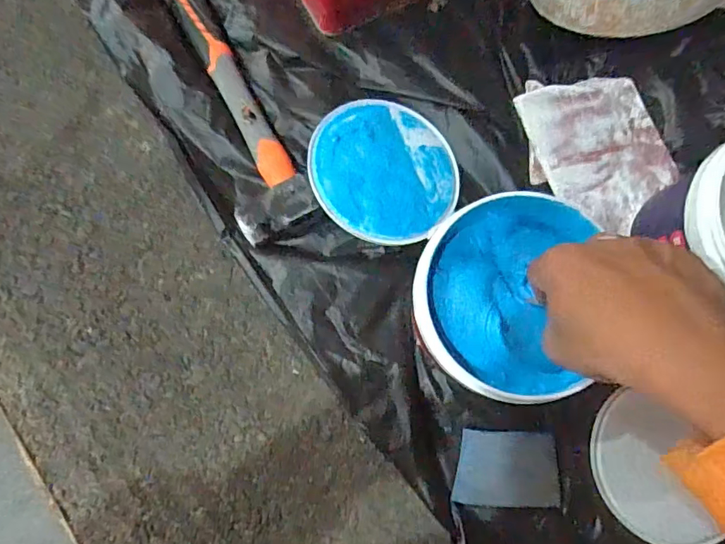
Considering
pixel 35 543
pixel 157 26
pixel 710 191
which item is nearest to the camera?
pixel 710 191

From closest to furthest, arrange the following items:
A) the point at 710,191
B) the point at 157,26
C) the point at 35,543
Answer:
the point at 710,191 → the point at 35,543 → the point at 157,26

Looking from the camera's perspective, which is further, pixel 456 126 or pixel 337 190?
pixel 456 126

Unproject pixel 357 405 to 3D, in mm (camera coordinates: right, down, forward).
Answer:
(-4, 115, 438)

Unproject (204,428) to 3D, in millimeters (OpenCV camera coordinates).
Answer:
(-139, 137, 445)

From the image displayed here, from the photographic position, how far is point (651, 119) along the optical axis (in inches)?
20.10

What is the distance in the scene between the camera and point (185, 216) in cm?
47.7

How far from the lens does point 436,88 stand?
0.502m

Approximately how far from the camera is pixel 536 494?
439mm

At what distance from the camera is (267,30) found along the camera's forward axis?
1.667 ft

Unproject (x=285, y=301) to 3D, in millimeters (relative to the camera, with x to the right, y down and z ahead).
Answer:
(-69, 26, 455)

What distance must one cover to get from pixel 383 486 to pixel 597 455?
0.622 feet

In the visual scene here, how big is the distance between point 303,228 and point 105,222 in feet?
0.615

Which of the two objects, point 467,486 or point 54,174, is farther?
point 54,174

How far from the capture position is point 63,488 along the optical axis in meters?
0.437

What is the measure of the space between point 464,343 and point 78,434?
1.130 ft

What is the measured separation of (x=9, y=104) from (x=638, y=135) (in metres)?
0.620

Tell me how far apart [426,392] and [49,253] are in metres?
0.369

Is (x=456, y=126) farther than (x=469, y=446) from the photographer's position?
Yes

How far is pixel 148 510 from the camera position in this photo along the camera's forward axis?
0.434 meters

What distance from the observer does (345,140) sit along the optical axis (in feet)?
1.505

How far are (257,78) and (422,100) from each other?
163mm

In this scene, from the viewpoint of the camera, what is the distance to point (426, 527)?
0.432 m
